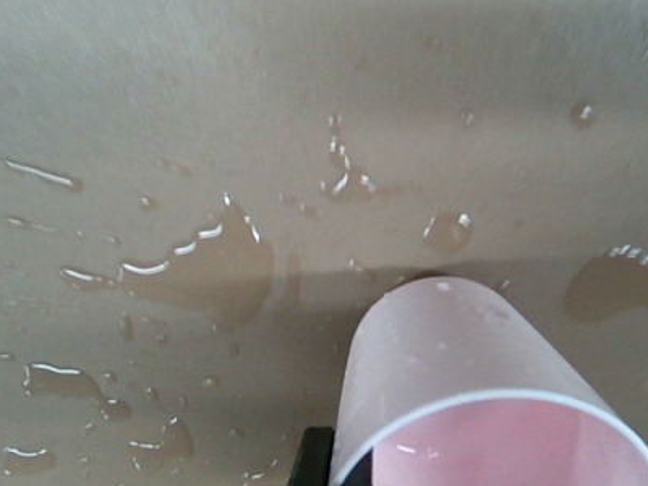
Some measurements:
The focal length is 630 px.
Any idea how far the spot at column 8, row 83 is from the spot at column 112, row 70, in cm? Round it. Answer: approx. 3 cm
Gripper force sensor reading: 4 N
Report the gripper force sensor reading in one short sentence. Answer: The gripper force sensor reads 4 N.
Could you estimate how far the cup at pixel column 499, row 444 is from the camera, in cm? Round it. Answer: approx. 20 cm
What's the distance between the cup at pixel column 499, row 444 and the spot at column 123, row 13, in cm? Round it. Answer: approx. 18 cm
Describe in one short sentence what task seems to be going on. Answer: The robot seems to be handling a cup over a wet metallic-looking surface, perhaps picking it up or placing it.
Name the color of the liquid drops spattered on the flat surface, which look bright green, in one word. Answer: Clear
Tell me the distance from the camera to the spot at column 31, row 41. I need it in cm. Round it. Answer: approx. 19 cm
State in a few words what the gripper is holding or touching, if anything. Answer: Apparently a pink cup
